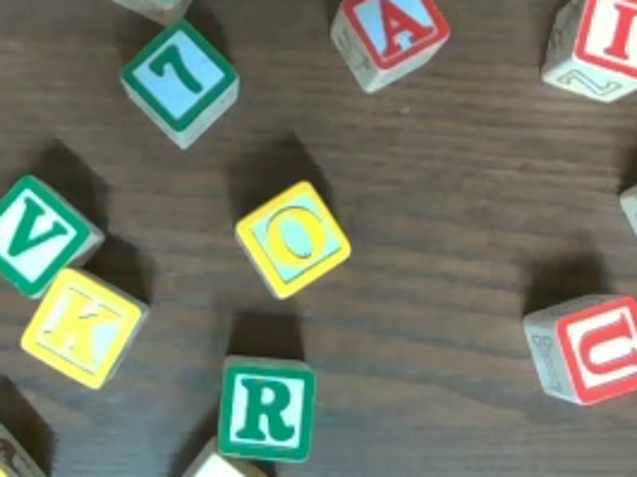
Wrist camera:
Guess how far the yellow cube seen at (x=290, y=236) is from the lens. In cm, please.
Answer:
25.9
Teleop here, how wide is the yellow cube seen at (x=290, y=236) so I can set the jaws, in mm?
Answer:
31
